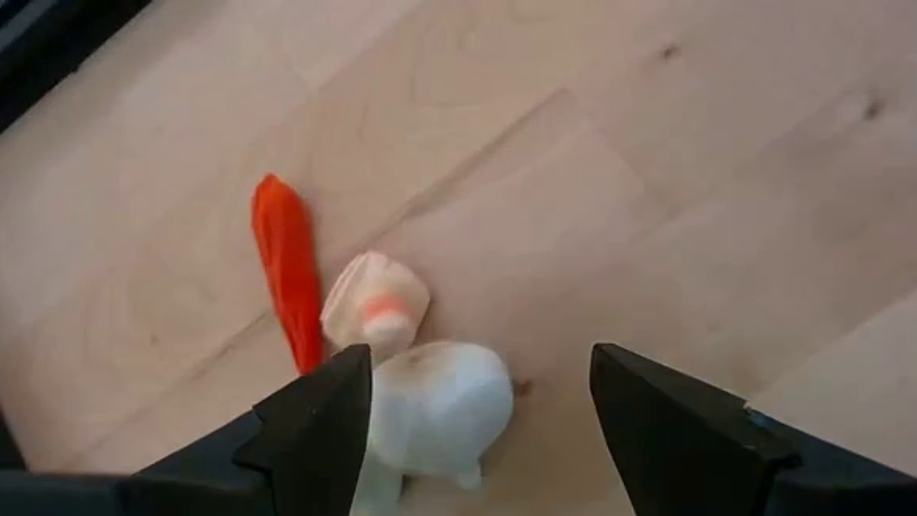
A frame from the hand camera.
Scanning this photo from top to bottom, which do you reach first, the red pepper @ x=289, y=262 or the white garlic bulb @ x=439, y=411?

The red pepper.

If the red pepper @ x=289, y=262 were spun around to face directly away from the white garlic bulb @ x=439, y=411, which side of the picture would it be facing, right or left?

Left.

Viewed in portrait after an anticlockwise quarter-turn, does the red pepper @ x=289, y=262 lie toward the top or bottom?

Bottom.

